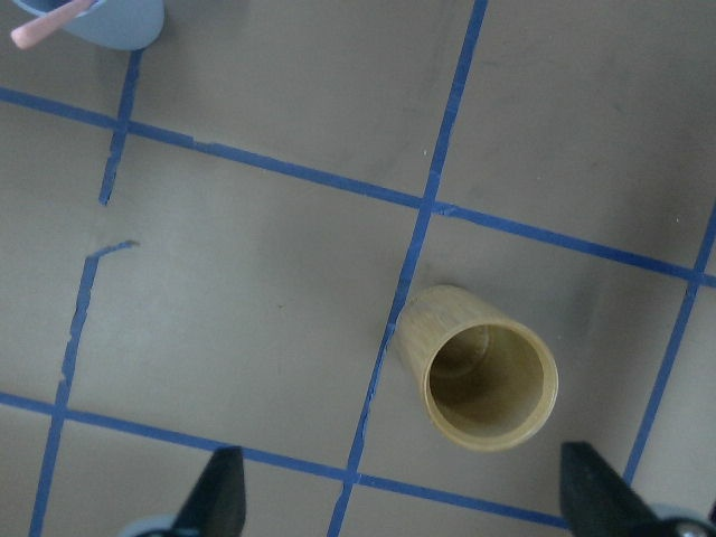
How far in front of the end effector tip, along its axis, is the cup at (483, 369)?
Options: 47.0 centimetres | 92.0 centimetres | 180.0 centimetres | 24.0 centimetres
24.0 centimetres
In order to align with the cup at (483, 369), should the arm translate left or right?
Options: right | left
right
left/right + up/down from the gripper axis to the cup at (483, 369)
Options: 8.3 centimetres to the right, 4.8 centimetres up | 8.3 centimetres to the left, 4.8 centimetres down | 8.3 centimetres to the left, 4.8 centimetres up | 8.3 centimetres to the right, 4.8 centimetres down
8.3 centimetres to the right, 4.8 centimetres down
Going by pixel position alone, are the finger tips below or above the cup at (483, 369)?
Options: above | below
below
